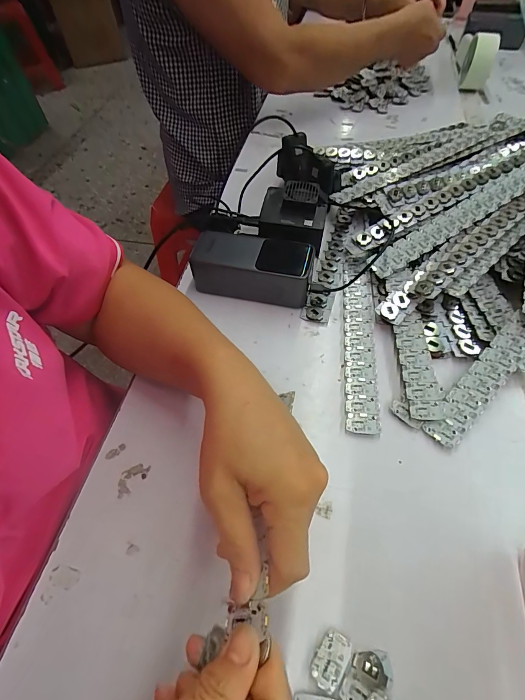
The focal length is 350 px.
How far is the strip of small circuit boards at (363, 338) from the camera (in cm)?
36.1
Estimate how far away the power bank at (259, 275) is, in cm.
39.0
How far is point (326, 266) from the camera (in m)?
0.413
